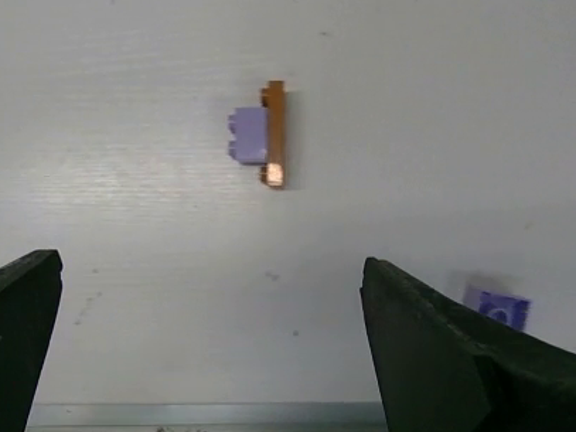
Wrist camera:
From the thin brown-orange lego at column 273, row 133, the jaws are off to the left as seen in the photo.
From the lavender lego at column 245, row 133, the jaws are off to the left as seen in the photo.
